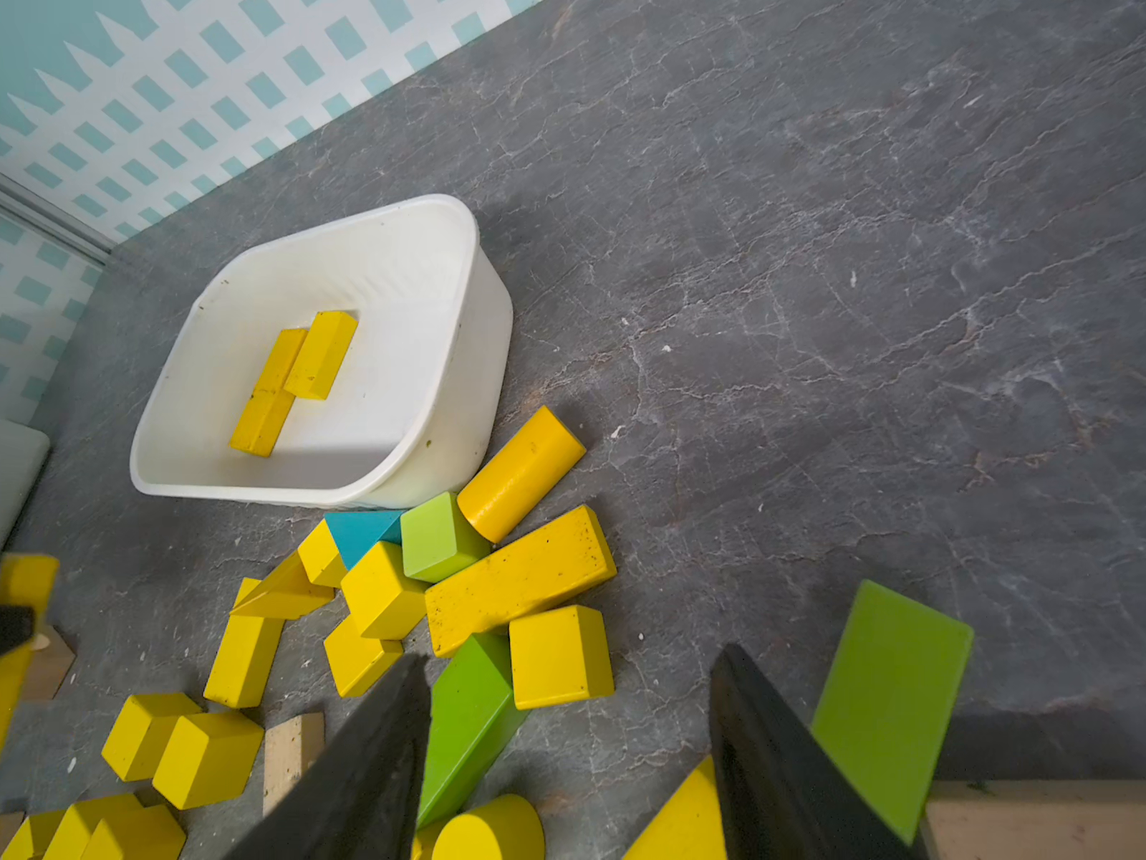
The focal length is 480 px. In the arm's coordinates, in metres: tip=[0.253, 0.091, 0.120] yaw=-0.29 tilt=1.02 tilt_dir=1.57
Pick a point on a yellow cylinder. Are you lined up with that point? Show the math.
Yellow cylinder: pixel (496, 831)
Going straight down, the gripper lands at: (687, 692)
Offset right in the picture ≈ -0.065 m
Offset up in the picture ≈ -0.040 m
Picture right, in the arm's axes = (cos(yaw), sin(yaw)) = (cos(-0.29), sin(-0.29)) = (0.958, -0.286)
Picture up, in the arm's axes = (-sin(yaw), cos(yaw)) = (0.286, 0.958)
Move = offset right * picture right + offset up * picture up = -0.065 * (0.958, -0.286) + (-0.040) * (0.286, 0.958) = (-0.074, -0.020) m
Target = tip + move = (0.253, 0.091) + (-0.074, -0.020) = (0.179, 0.071) m
Distance to move = sqrt((-0.074)^2 + (-0.020)^2) = 0.077 m
Lined up (within 0.02 m)? 0.077 >= 0.02, so no
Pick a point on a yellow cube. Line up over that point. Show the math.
Yellow cube: pixel (213, 742)
Going straight down, the gripper lands at: (687, 692)
Offset right in the picture ≈ -0.230 m
Offset up in the picture ≈ -0.022 m
Picture right, in the arm's axes = (cos(yaw), sin(yaw)) = (cos(-0.29), sin(-0.29)) = (0.958, -0.286)
Picture up, in the arm's axes = (-sin(yaw), cos(yaw)) = (0.286, 0.958)
Move = offset right * picture right + offset up * picture up = -0.230 * (0.958, -0.286) + (-0.022) * (0.286, 0.958) = (-0.227, 0.045) m
Target = tip + move = (0.253, 0.091) + (-0.227, 0.045) = (0.026, 0.136) m
Distance to move = sqrt((-0.227)^2 + 0.045^2) = 0.231 m
Already lined up (within 0.02 m)? 0.231 >= 0.02, so no
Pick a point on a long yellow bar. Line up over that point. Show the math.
Long yellow bar: pixel (553, 562)
Going straight down, the gripper lands at: (687, 692)
Offset right in the picture ≈ -0.049 m
Offset up in the picture ≈ 0.047 m
Picture right, in the arm's axes = (cos(yaw), sin(yaw)) = (cos(-0.29), sin(-0.29)) = (0.958, -0.286)
Picture up, in the arm's axes = (-sin(yaw), cos(yaw)) = (0.286, 0.958)
Move = offset right * picture right + offset up * picture up = -0.049 * (0.958, -0.286) + 0.047 * (0.286, 0.958) = (-0.034, 0.059) m
Target = tip + move = (0.253, 0.091) + (-0.034, 0.059) = (0.219, 0.150) m
Distance to move = sqrt((-0.034)^2 + 0.059^2) = 0.068 m
Already lined up (within 0.02 m)? 0.068 >= 0.02, so no
